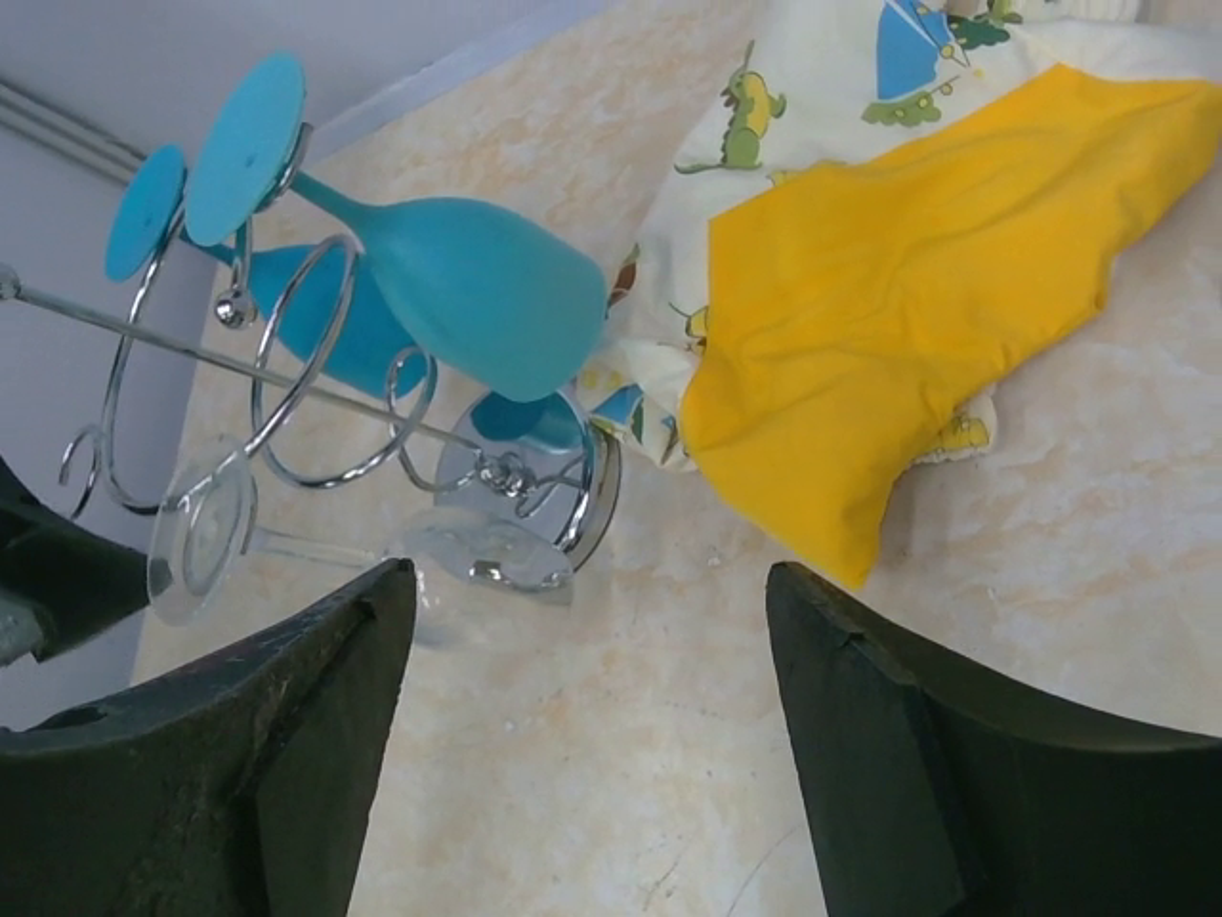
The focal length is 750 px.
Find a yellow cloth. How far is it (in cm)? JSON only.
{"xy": [881, 287], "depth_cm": 36.0}
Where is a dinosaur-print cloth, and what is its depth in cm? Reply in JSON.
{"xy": [837, 81], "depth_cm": 38.2}
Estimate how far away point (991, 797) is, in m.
0.064
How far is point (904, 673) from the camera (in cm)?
8.6
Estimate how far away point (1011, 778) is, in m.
0.061
